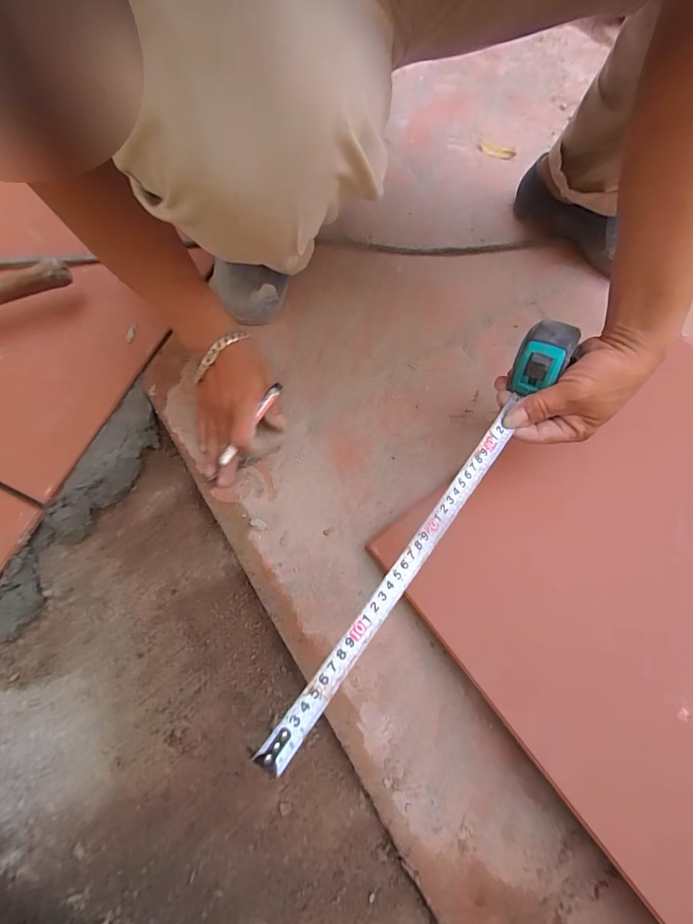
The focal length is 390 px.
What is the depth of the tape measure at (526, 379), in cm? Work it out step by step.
Endpoints: (565, 323), (268, 769)
True span ≈ 42.7 cm
Span in pixels = sqrt((565 - 268)^2 + (769 - 323)^2) = 536 px
Depth = focal length * true span / span in pixels = 390 * 42.7 / 536 = 31.1 cm
